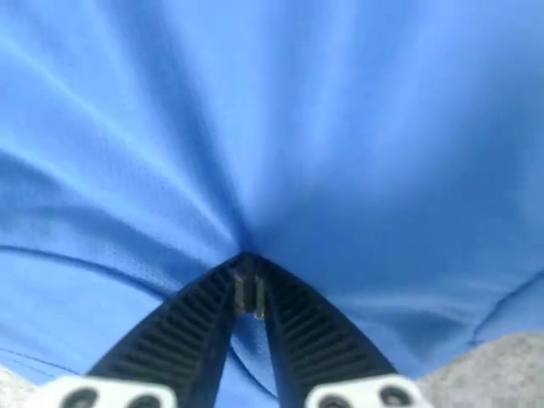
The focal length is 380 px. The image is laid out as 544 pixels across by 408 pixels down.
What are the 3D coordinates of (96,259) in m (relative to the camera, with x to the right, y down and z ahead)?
(-0.060, 0.018, 0.125)

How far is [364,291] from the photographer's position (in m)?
0.124

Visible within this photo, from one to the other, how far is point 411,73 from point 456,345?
0.091 meters

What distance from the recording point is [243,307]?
0.120 metres

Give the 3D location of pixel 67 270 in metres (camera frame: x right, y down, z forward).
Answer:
(-0.070, 0.022, 0.127)

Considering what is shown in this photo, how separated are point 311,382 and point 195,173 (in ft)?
0.211

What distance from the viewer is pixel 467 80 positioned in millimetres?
94

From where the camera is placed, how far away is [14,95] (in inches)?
3.93

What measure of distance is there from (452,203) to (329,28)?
0.057 metres

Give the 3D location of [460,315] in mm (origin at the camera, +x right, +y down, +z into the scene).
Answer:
(58, 36, 124)

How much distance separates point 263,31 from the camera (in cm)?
9.0

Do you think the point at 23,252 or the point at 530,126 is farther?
the point at 23,252

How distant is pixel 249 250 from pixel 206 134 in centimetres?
4.0

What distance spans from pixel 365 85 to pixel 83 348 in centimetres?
13.4

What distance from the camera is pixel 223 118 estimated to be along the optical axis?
0.340 ft

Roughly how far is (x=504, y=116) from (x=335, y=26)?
48mm

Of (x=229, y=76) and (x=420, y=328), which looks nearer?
(x=229, y=76)

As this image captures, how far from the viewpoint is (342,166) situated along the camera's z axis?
10.8 cm

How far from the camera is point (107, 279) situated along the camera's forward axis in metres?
0.128

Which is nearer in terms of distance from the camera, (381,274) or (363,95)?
(363,95)

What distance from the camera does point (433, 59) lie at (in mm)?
91
